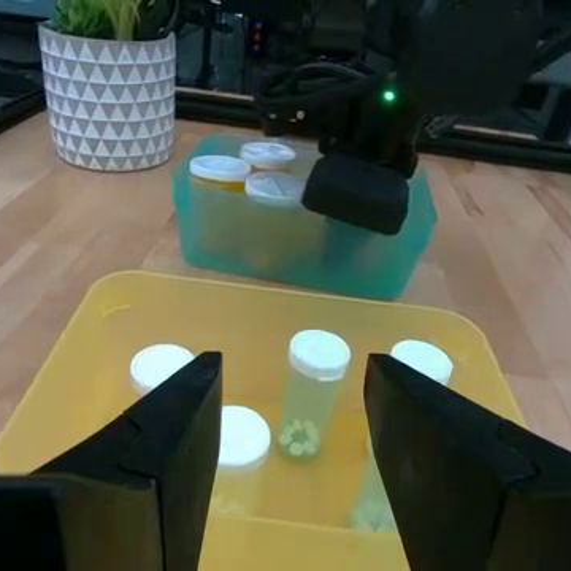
- the small bottle @ (319,351) left or right of hand: right
- the yellow bin @ (143,308) lateral position vs fingertips (centimeters): left 6.4
- TCP to the small bottle @ (319,351) along tool axis (centimeters): 10.7
